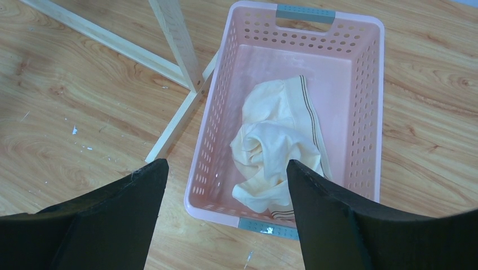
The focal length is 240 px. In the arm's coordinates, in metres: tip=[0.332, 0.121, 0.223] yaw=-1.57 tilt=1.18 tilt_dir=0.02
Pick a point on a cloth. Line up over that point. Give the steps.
Cloth: pixel (278, 138)
Going straight down, the gripper lands at: (235, 185)
Offset right in the picture ~ 0.044 m
Offset up in the picture ~ 0.044 m
Picture right, in the arm's axes = (cos(yaw), sin(yaw)) = (cos(-1.57), sin(-1.57)) = (0.001, -1.000)
Picture up, in the arm's axes = (-sin(yaw), cos(yaw)) = (1.000, 0.001)
Move = offset right * picture right + offset up * picture up = 0.044 * (0.001, -1.000) + 0.044 * (1.000, 0.001) = (0.044, -0.044) m
Target = tip + move = (0.332, 0.121) + (0.044, -0.044) = (0.376, 0.077) m
Length of the move = sqrt(0.044**2 + (-0.044)**2) = 0.062 m
Already lined up (within 0.02 m)? 0.062 >= 0.02, so no
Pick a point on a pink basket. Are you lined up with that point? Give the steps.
Pink basket: pixel (268, 52)
Going straight down, the gripper lands at: (235, 185)
Offset right in the picture ~ 0.049 m
Offset up in the picture ~ 0.230 m
Picture right, in the arm's axes = (cos(yaw), sin(yaw)) = (cos(-1.57), sin(-1.57)) = (0.001, -1.000)
Picture up, in the arm's axes = (-sin(yaw), cos(yaw)) = (1.000, 0.001)
Move = offset right * picture right + offset up * picture up = 0.049 * (0.001, -1.000) + 0.230 * (1.000, 0.001) = (0.230, -0.049) m
Target = tip + move = (0.332, 0.121) + (0.230, -0.049) = (0.562, 0.072) m
Length of the move = sqrt(0.230**2 + (-0.049)**2) = 0.235 m
Lined up (within 0.02 m)? 0.235 >= 0.02, so no
